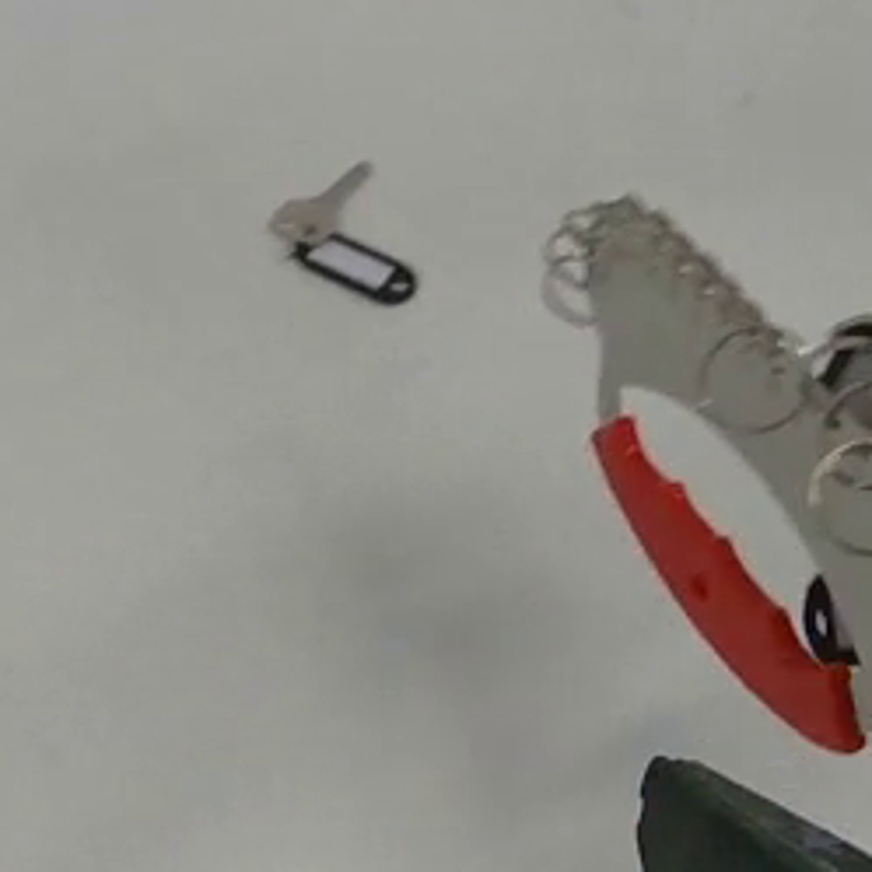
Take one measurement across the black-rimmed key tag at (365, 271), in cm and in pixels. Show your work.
True size ≈ 4.3 cm
Edges: (306, 244), (411, 292)
Size in pixels = √((411 - 306)² + (292 - 244)²) = 115 px
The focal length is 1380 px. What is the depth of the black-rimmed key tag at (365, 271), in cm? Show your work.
Depth = focal length · true size / size in pixels = 1380 · 4.3 / 115 = 51.6 cm
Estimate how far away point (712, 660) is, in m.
0.439
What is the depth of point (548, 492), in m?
0.466
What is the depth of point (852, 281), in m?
0.520
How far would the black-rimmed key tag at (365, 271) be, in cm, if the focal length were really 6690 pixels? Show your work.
Depth = focal length · true size / size in pixels = 6690 · 4.3 / 115 = 250.1 cm
